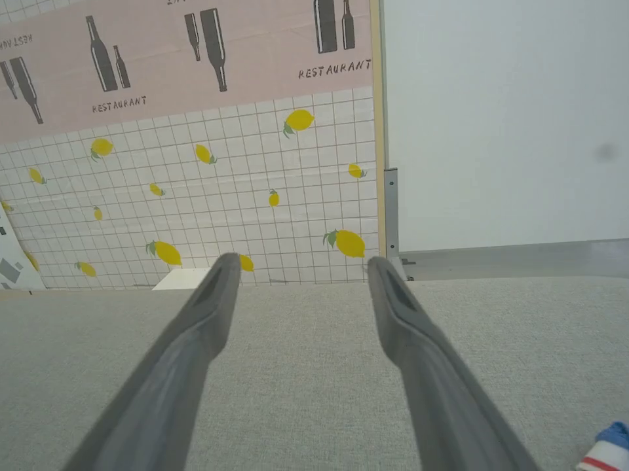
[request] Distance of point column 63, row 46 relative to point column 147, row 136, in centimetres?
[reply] 31.8 cm
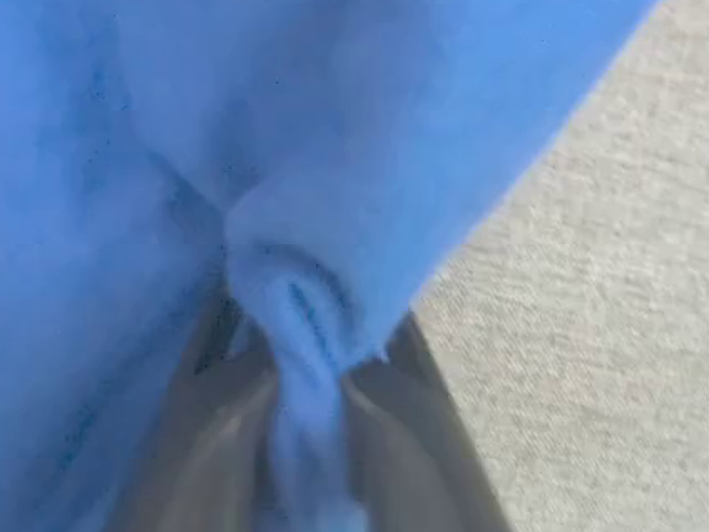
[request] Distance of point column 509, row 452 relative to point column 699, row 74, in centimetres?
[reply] 8.2 cm
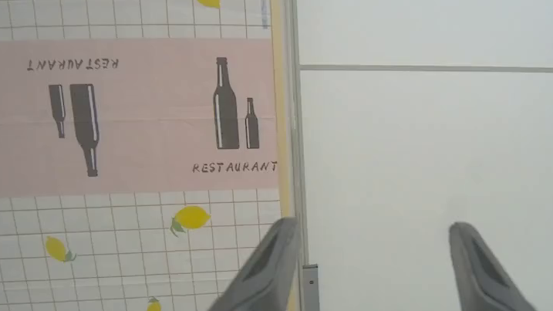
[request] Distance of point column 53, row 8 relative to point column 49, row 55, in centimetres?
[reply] 8.8 cm
